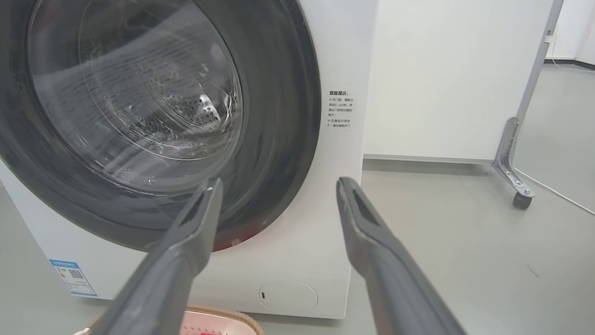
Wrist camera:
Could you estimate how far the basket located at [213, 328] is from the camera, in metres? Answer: The camera is 0.472m from the basket located at [213, 328].
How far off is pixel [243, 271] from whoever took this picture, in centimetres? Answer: Close to 53.1cm.
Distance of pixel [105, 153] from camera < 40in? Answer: yes
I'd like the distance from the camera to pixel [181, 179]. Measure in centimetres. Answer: 45.4cm from the camera.
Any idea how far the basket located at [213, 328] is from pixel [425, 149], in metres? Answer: 0.941m
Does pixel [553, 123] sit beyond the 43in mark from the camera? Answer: yes
